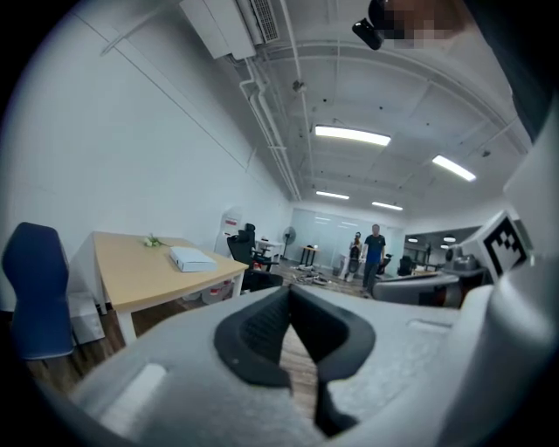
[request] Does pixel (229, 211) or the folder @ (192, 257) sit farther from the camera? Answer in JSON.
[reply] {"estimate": "pixel (229, 211)"}
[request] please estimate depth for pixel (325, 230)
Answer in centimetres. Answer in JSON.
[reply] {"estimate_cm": 518}
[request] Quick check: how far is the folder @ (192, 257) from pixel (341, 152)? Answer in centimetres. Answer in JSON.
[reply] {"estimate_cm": 409}
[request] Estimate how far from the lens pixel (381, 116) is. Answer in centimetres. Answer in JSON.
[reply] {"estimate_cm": 172}
